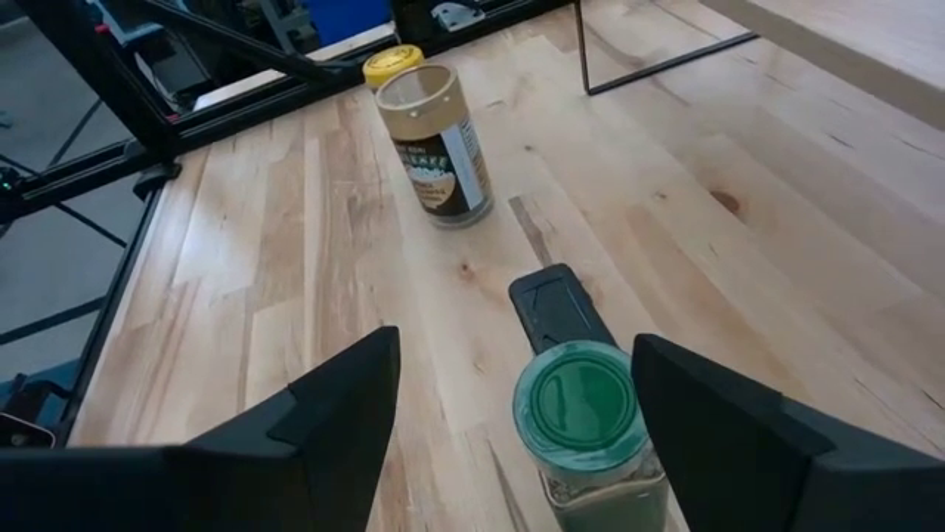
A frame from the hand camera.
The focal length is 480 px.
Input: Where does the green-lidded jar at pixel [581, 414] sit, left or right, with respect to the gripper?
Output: right
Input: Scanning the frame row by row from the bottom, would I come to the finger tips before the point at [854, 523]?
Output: no
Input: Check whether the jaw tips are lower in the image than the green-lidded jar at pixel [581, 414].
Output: no
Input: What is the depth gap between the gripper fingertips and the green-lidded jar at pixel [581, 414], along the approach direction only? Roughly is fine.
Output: ~1 inch
